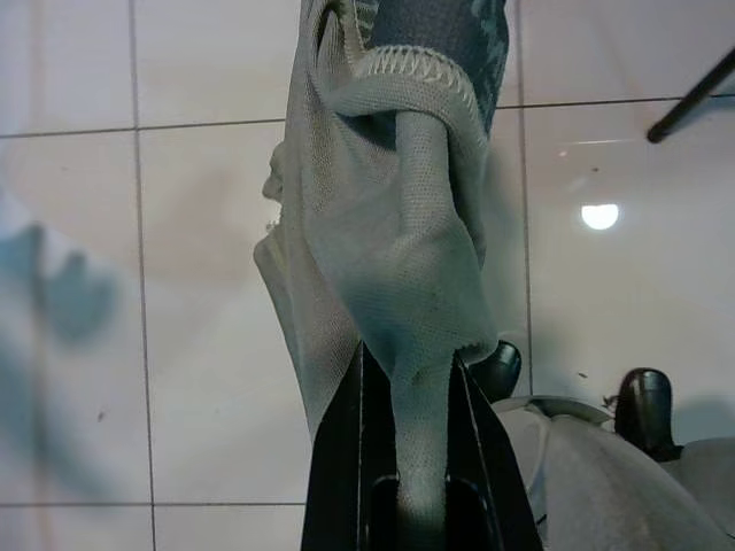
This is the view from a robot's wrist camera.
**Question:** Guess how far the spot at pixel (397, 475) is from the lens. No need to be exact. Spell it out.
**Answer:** three inches

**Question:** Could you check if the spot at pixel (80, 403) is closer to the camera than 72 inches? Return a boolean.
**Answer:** true

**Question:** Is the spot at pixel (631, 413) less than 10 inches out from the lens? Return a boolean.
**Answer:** false

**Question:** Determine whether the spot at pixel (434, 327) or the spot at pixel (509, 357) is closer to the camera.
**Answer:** the spot at pixel (434, 327)

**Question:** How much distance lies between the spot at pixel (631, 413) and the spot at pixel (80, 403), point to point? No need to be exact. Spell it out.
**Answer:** thirty-five inches

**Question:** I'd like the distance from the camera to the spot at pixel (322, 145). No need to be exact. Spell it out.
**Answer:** four inches

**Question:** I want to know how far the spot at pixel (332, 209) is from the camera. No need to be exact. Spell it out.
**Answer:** four inches

